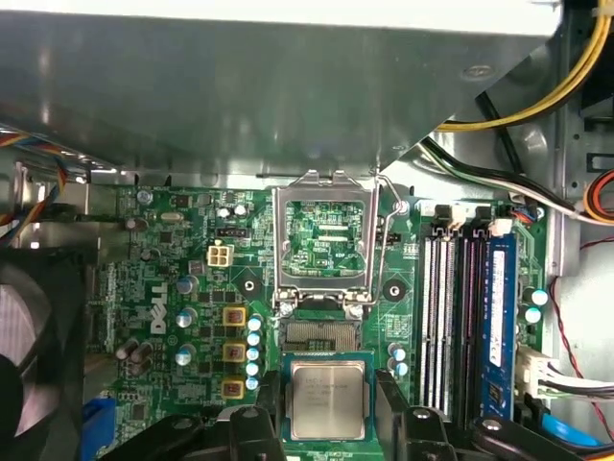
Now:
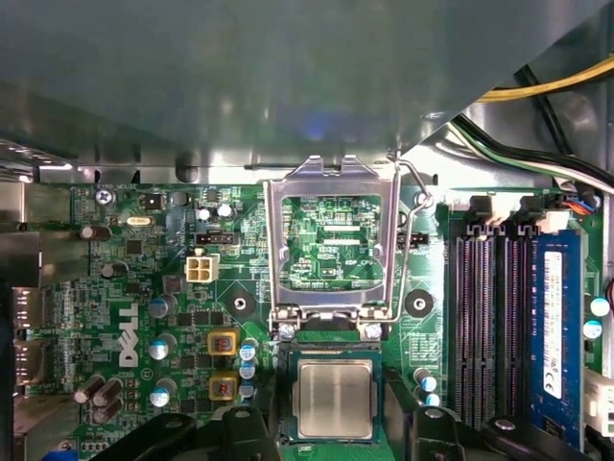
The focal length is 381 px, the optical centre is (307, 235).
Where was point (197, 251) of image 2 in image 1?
[216, 242]
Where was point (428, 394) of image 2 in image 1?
[398, 363]
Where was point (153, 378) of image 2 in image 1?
[178, 344]
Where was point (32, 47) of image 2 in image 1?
[136, 106]
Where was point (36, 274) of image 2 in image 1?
[96, 255]
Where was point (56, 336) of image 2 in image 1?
[101, 307]
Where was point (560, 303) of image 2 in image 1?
[502, 291]
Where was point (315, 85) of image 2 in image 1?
[310, 129]
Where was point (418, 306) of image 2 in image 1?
[393, 293]
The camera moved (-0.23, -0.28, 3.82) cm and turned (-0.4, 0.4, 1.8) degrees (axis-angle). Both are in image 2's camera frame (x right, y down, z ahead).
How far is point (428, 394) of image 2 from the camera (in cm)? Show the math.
Match in image 1: (398, 363)
Lens distortion: small
Without the rotation = (398, 363) rotated by (0.4, -0.4, -1.8) degrees = (399, 357)
Parallax in y = 357 - 394 = -37 px
Pixels from centre = 357 - 235 = 122 px
Depth = (focal length * move down - pixels from centre * move ahead) / parallax = (381 * (-0.28) - 122 * 3.82) / (-37) = (-106.68 - 466.04) / (-37) = -572.72 / (-37) = 15.5 cm
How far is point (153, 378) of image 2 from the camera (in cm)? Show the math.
Match in image 1: (178, 344)
Lens distortion: small
Without the rotation = (178, 344) rotated by (0.4, -0.4, -1.8) degrees = (179, 345)
Parallax in y = 345 - 378 = -33 px
Pixels from centre = 345 - 235 = 110 px
Depth = (focal length * move down - pixels from centre * move ahead) / parallax = (381 * (-0.28) - 110 * 3.82) / (-33) = (-106.68 - 420.2) / (-33) = -526.88 / (-33) = 16.0 cm
